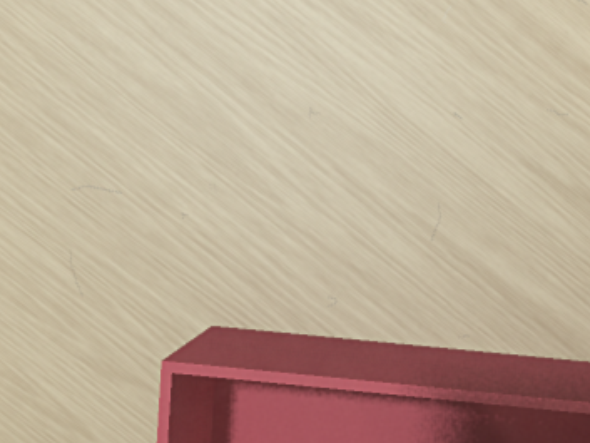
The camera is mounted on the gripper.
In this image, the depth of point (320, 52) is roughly 28.4 cm.
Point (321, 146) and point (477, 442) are 14.8 cm apart.
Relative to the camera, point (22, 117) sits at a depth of 30.3 cm.
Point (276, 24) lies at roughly 28.6 cm from the camera.
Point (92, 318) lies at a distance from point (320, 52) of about 15.6 cm.
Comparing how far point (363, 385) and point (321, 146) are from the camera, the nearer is point (363, 385).
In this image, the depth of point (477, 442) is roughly 27.5 cm.
